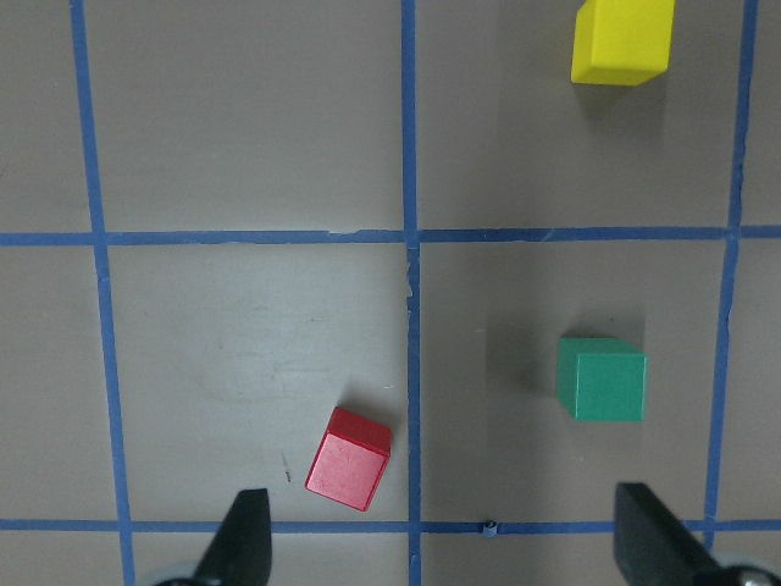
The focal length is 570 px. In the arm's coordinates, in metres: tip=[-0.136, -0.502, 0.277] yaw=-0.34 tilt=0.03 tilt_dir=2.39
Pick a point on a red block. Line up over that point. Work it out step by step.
Red block: pixel (354, 452)
Going straight down, the gripper lands at: (421, 332)
Error right in the picture ≈ -0.051 m
Error up in the picture ≈ -0.078 m
Picture right, in the arm's axes = (cos(yaw), sin(yaw)) = (cos(-0.34), sin(-0.34)) = (0.943, -0.333)
Picture up, in the arm's axes = (-sin(yaw), cos(yaw)) = (0.333, 0.943)
Move = error right × picture right + error up × picture up = -0.051 × (0.943, -0.333) + (-0.078) × (0.333, 0.943) = (-0.074, -0.057) m
New position = tip + move = (-0.136, -0.502) + (-0.074, -0.057) = (-0.210, -0.559) m
Distance to move = √((-0.074)² + (-0.057)²) = 0.093 m
Already lined up (within 0.02 m)? 0.093 ≥ 0.02, so no
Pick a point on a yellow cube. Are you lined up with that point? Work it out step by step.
Yellow cube: pixel (622, 36)
Going straight down, the gripper lands at: (421, 332)
Error right in the picture ≈ 0.129 m
Error up in the picture ≈ 0.198 m
Picture right, in the arm's axes = (cos(yaw), sin(yaw)) = (cos(-0.34), sin(-0.34)) = (0.943, -0.333)
Picture up, in the arm's axes = (-sin(yaw), cos(yaw)) = (0.333, 0.943)
Move = error right × picture right + error up × picture up = 0.129 × (0.943, -0.333) + 0.198 × (0.333, 0.943) = (0.188, 0.144) m
New position = tip + move = (-0.136, -0.502) + (0.188, 0.144) = (0.052, -0.358) m
Distance to move = √(0.188² + 0.144²) = 0.237 m
Lined up (within 0.02 m)? 0.237 ≥ 0.02, so no
